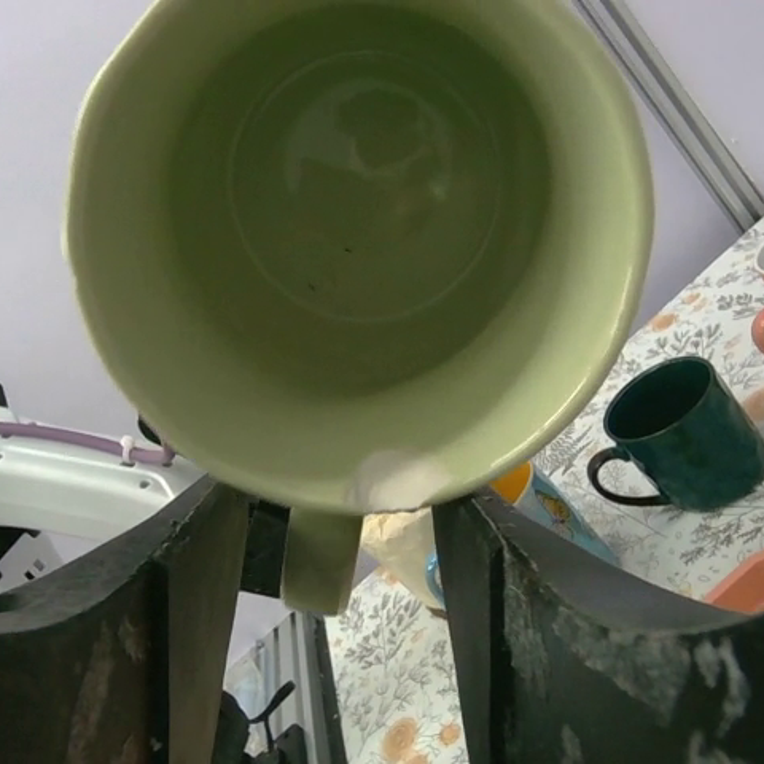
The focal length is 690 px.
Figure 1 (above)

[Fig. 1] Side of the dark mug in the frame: right.
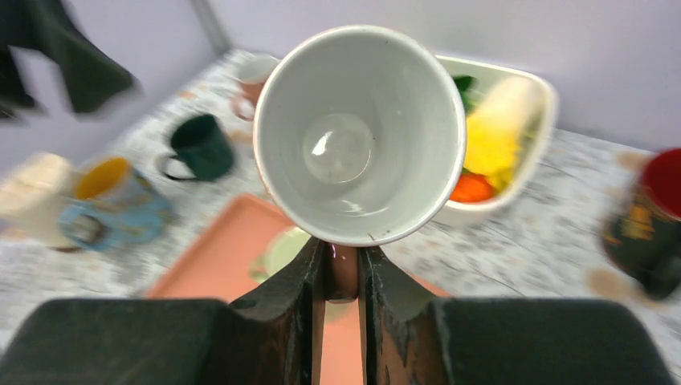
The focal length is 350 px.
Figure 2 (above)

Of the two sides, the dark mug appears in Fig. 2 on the left.
